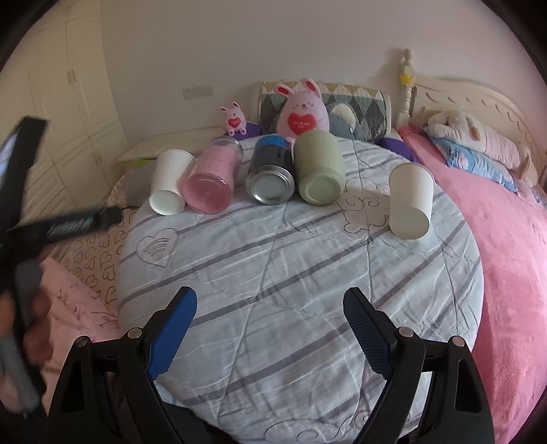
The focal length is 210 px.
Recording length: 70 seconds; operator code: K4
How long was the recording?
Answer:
The recording was 70 seconds long.
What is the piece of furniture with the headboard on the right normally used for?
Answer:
Sleeping or resting
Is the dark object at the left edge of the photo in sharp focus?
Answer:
No, it looks blurry.
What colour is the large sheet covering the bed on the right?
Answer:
The sheet is pink.
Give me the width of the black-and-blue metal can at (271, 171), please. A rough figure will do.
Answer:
It's about 0.06 metres across.
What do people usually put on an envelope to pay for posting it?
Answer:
A postage stamp
